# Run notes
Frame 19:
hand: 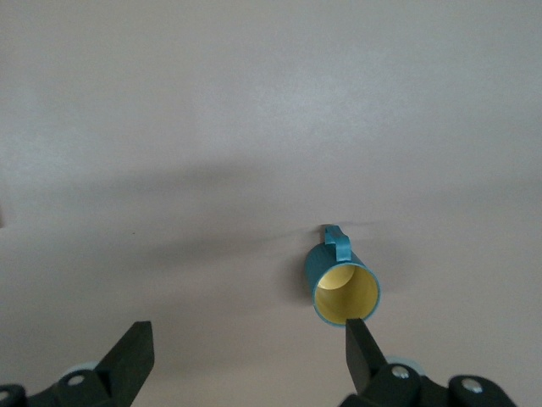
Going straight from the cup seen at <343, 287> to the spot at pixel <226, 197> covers 21.2 cm.
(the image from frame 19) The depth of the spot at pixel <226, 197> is 45.5 cm.
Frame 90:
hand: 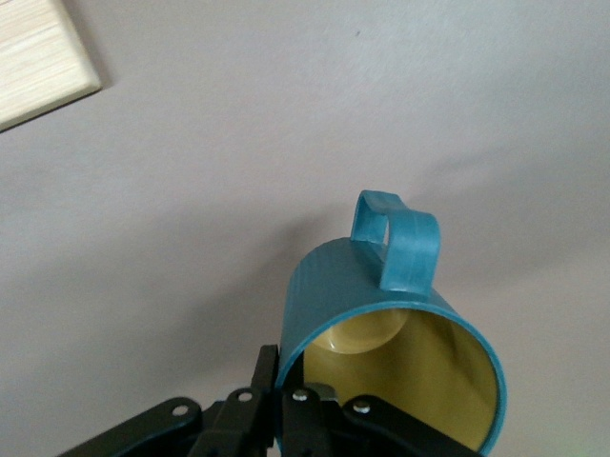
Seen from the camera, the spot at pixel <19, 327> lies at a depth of 30.7 cm.
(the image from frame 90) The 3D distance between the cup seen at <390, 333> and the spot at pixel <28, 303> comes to 29.3 cm.
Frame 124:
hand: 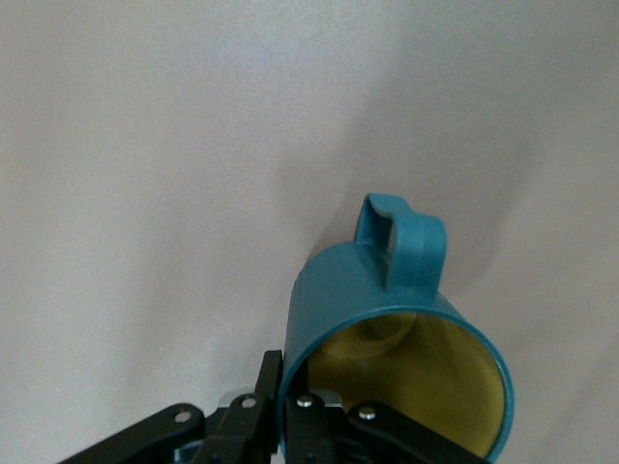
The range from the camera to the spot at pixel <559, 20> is 18.1 cm.
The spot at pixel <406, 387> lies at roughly 18.7 cm from the camera.
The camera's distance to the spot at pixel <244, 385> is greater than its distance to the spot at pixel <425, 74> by 5.0 cm.
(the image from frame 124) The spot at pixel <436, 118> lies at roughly 19.5 cm from the camera.
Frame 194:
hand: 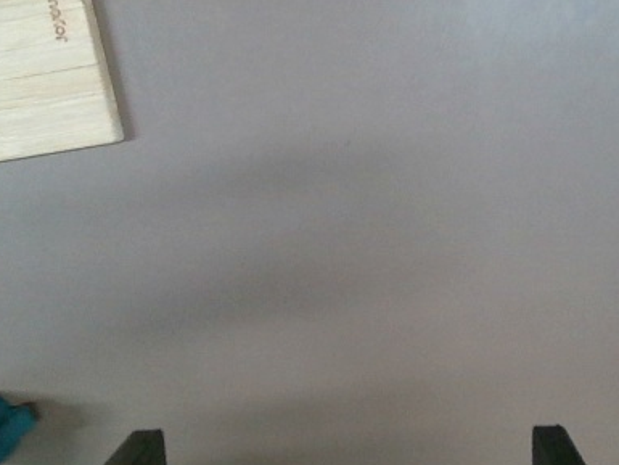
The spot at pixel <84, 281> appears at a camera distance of 58.9 cm.
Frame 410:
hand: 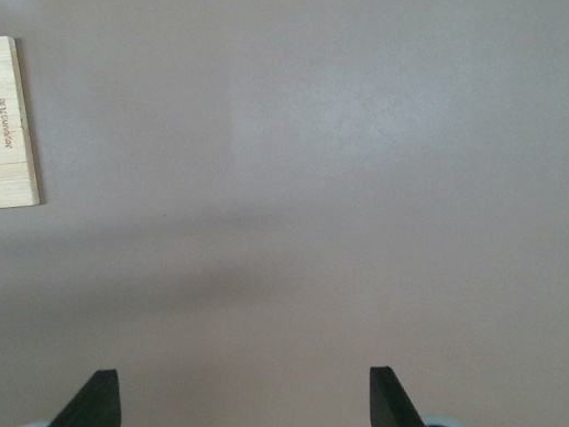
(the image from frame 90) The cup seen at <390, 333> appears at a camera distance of 21.1 cm.
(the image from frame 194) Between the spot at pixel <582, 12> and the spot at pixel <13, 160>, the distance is 48.8 cm.
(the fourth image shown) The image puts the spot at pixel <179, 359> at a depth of 59.4 cm.
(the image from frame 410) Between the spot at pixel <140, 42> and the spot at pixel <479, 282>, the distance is 59.3 cm.
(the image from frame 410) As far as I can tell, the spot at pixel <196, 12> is 58.4 cm from the camera.
